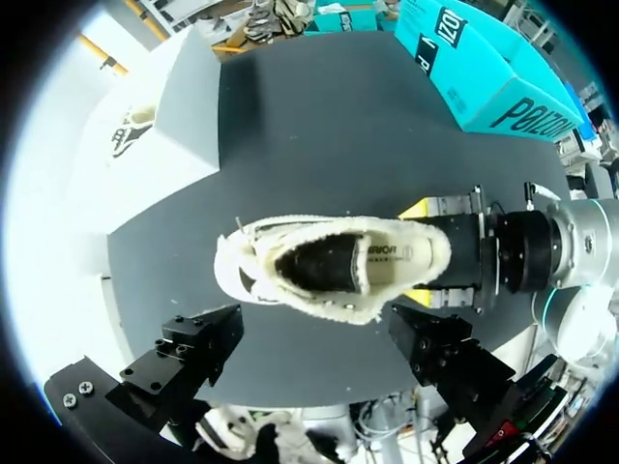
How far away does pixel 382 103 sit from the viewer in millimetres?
249

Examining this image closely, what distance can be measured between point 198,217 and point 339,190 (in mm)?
207

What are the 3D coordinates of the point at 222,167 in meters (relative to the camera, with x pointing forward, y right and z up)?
(0.269, -0.137, 0.104)

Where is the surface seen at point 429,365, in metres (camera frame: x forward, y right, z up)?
(0.063, 0.048, -0.053)

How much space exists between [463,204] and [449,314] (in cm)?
15.4

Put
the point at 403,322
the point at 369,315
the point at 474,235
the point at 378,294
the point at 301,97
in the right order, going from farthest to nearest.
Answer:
the point at 301,97, the point at 474,235, the point at 378,294, the point at 369,315, the point at 403,322

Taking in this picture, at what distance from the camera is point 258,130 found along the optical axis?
0.266 m

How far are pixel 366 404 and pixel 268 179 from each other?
1.095 metres

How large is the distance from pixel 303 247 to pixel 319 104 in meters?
0.221

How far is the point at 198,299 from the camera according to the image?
0.264 metres

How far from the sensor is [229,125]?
272mm

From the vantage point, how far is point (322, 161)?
0.254 metres

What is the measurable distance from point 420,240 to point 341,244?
0.333ft

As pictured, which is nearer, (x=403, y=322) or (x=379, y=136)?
(x=403, y=322)

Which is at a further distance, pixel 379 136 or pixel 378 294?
pixel 379 136

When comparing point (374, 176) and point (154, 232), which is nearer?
point (374, 176)

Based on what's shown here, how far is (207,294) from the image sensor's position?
26.2 cm

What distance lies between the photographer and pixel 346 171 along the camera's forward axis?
0.250 metres

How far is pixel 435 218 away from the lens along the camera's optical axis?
233mm

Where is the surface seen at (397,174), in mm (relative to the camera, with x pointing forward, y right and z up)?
(243, 107, 83)

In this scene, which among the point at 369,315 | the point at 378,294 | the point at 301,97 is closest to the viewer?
the point at 369,315

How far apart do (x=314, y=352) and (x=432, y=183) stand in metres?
0.276

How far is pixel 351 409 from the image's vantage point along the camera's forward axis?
75.6 cm
